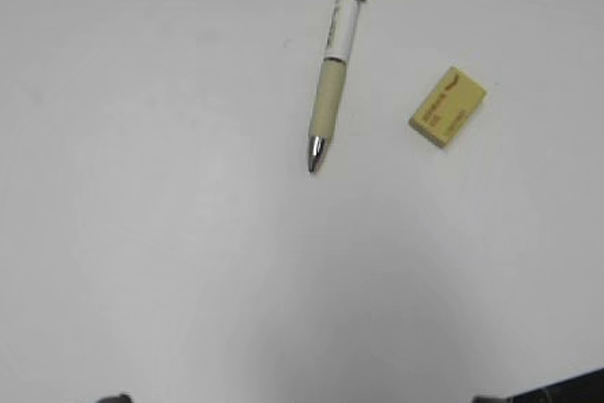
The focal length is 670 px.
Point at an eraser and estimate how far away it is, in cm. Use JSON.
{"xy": [447, 104], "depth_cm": 29.7}
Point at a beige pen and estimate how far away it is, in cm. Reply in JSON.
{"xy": [333, 78], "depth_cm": 30.5}
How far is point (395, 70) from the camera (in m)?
0.309
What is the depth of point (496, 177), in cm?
29.9
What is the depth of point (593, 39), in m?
0.303
